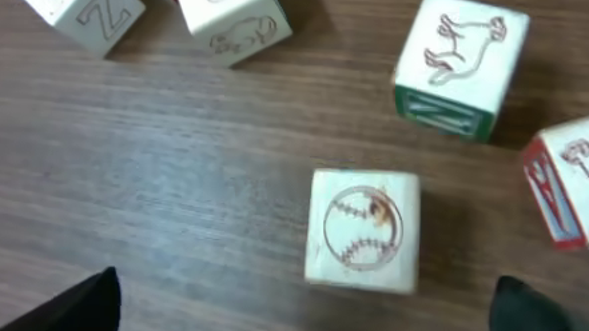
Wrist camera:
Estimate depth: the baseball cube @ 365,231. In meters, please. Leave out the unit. 0.115
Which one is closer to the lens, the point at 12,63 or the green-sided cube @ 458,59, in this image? green-sided cube @ 458,59
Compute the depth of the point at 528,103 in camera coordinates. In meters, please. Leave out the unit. 0.138
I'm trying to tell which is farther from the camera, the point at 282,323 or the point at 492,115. point at 282,323
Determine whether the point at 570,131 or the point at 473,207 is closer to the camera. point at 570,131
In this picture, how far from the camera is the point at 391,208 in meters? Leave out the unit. 0.114
